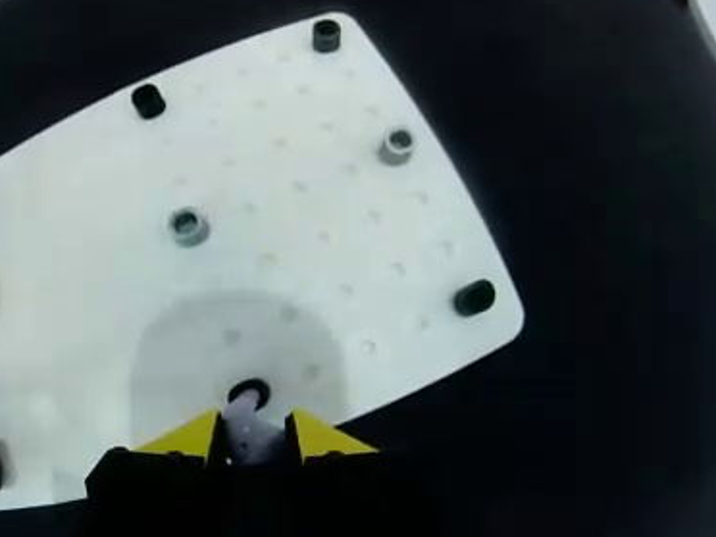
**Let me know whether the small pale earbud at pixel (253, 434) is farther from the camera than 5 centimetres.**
Yes.

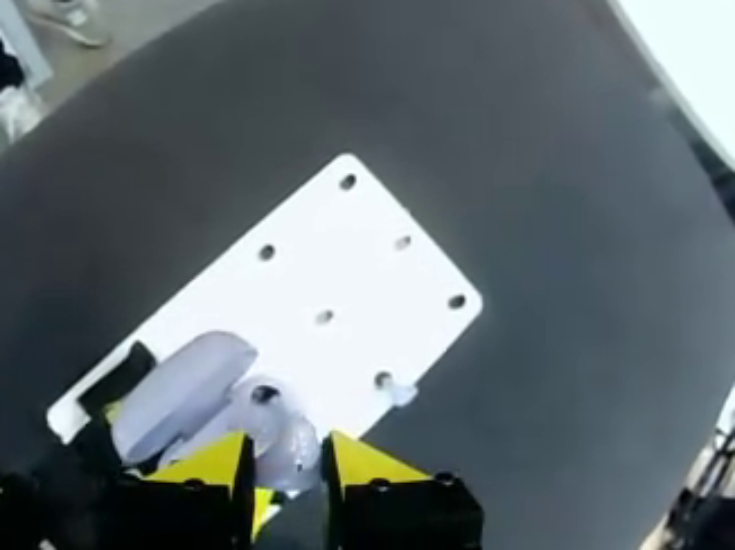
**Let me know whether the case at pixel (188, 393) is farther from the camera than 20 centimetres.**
No.

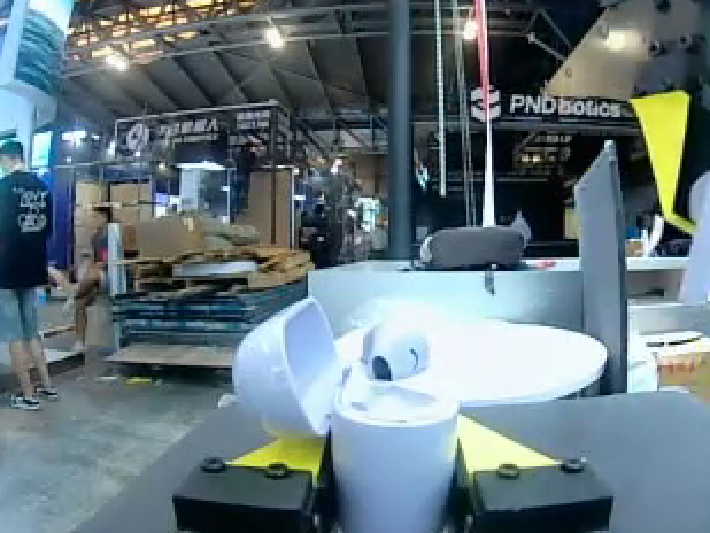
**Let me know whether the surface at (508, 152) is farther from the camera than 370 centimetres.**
Yes.

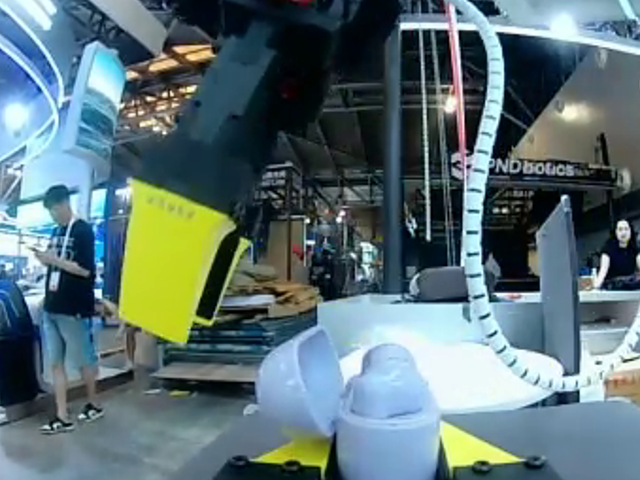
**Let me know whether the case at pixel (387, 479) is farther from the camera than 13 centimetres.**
No.

